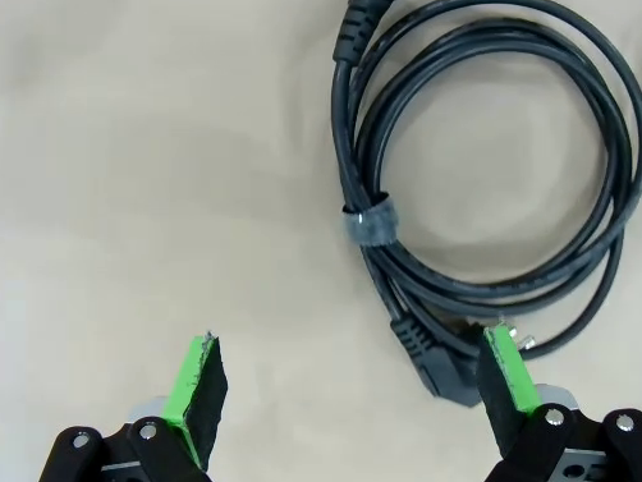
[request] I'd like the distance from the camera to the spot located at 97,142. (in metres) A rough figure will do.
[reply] Estimated at 0.20 m.
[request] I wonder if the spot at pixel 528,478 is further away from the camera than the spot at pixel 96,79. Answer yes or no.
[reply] no
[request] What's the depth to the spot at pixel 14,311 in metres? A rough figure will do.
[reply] Approximately 0.22 m.
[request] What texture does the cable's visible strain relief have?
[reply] Ridged, with slotted segments
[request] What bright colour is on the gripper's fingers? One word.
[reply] Green
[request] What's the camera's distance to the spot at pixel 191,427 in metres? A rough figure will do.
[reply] Somewhere near 0.10 m.
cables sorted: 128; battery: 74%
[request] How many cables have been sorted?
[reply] 128 cables have been sorted.
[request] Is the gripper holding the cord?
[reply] No, it isn't.
